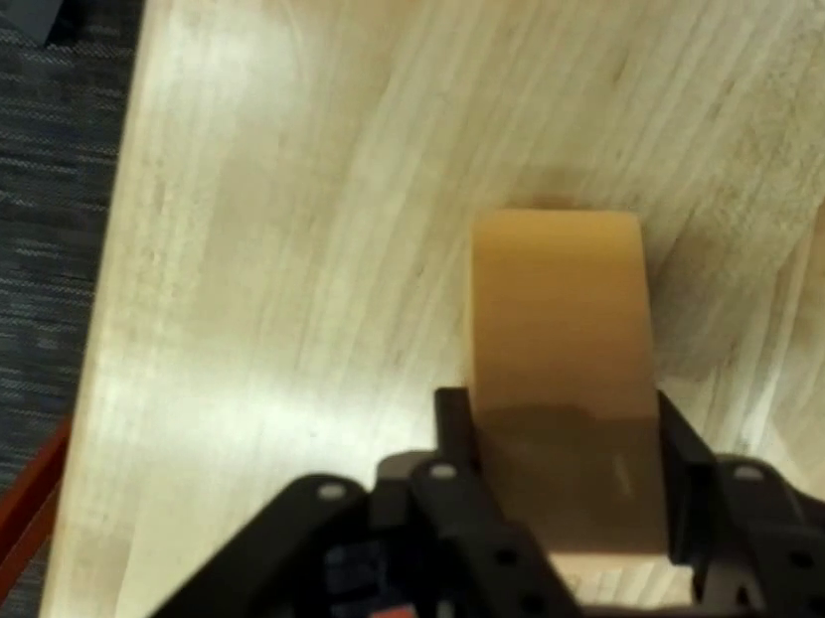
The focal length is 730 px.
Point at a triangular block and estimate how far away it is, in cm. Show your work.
Position in the image: (561, 308)
Edges: (550, 210), (572, 568)
Size in the image = √((572 - 550)² + (568 - 210)²) = 359 px
True size ≈ 7.6 cm
Depth = focal length · true size / size in the image = 730 · 7.6 / 359 = 15.5 cm
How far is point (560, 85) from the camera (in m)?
0.161
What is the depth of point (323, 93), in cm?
16.5
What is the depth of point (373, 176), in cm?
17.3
